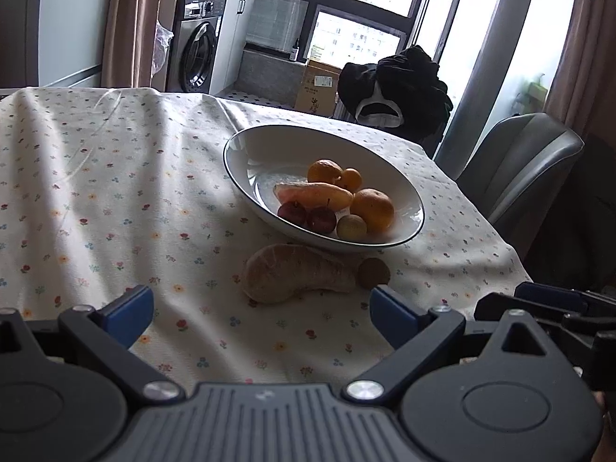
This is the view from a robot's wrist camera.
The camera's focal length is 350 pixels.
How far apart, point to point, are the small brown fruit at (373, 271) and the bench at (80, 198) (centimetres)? Close to 25.5 centimeters.
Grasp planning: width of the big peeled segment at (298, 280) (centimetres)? Close to 3.7 centimeters.
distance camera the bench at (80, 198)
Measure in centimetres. The depth is 27.5 centimeters.
